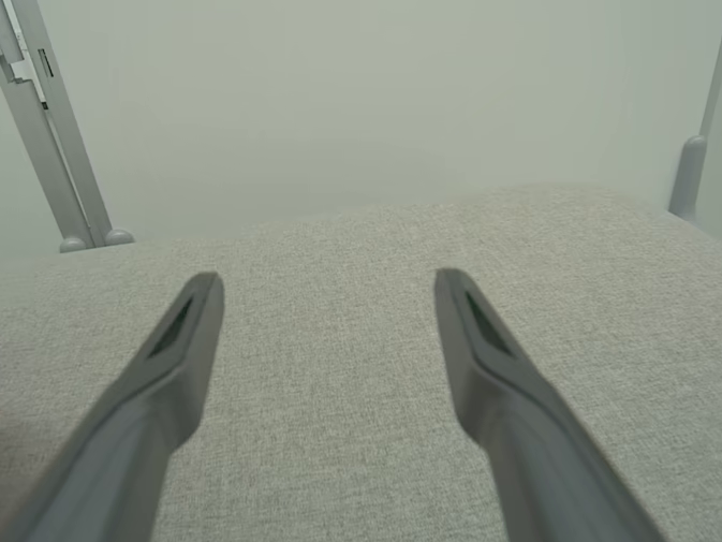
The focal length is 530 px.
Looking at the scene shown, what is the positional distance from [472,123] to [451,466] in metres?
0.645

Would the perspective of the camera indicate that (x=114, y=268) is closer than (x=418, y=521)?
No

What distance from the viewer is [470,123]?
0.787 m

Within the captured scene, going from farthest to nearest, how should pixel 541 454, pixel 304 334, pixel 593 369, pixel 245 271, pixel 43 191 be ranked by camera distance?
pixel 43 191 → pixel 245 271 → pixel 304 334 → pixel 593 369 → pixel 541 454

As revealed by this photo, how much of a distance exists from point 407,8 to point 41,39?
46.7 centimetres

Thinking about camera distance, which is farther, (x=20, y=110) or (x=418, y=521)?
(x=20, y=110)

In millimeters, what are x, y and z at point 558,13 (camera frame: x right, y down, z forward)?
(270, -353, 733)

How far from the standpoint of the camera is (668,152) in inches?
34.94

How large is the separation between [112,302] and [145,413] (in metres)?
0.307

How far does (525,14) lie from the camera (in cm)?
72.4

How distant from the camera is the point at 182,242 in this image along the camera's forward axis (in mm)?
436

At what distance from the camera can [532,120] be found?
0.806 m

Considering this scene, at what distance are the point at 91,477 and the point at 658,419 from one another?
0.820ft

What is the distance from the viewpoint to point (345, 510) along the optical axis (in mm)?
216

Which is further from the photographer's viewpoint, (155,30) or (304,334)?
(155,30)

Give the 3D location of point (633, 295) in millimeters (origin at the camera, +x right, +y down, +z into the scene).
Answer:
(159, 14, 327)

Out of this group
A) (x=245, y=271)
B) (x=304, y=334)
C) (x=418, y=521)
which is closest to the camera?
(x=418, y=521)

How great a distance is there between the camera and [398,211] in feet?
1.465

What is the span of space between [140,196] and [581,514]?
0.764 metres

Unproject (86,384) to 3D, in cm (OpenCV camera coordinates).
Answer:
(-14.9, 6.2, 27.8)

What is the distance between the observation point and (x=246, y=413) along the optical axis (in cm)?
25.9

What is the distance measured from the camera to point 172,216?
759mm

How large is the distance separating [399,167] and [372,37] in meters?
0.192
